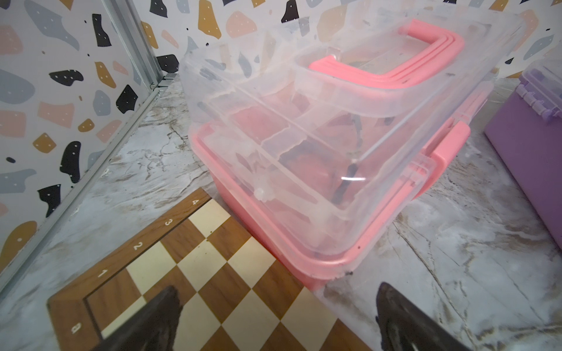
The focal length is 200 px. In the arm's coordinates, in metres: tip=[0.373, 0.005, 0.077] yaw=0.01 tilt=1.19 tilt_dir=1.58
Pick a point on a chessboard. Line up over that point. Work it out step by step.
Chessboard: at (198, 274)
Where the gripper would land: (278, 310)
Offset right in the image: about -0.056 m
Offset up in the image: about 0.021 m
Image right, in the arm's axes = (cos(yaw), sin(yaw)) = (cos(0.01), sin(0.01)) = (1.000, 0.010)
Image up, in the arm's axes = (-sin(yaw), cos(yaw)) = (-0.010, 1.000)
Move = offset right * image right + offset up * image up = -0.056 * (1.000, 0.010) + 0.021 * (-0.010, 1.000) = (-0.056, 0.020) m
Goal = tip + move = (0.373, 0.005) + (-0.056, 0.020) = (0.317, 0.025) m
Length of the move = sqrt((-0.056)^2 + 0.020^2) = 0.059 m
Lined up already (within 0.02 m)? 0.059 >= 0.02, so no
